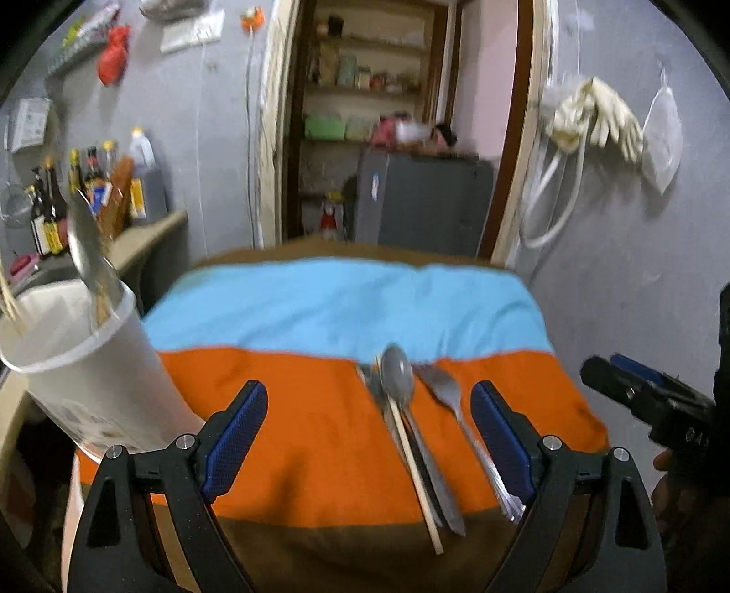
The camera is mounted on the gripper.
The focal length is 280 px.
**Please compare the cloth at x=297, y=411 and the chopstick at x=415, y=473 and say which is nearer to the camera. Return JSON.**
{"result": "chopstick"}

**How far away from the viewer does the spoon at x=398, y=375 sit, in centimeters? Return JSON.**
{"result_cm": 23.1}

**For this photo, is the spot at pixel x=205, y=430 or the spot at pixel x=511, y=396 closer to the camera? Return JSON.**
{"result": "spot at pixel x=205, y=430"}

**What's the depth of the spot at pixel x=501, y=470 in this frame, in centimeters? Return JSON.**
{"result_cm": 7.2}

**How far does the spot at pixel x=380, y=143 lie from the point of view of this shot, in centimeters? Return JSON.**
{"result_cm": 144.6}

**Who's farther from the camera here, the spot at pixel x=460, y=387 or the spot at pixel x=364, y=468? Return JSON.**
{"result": "spot at pixel x=460, y=387"}

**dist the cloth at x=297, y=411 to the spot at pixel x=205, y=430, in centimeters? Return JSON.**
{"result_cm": 13.4}

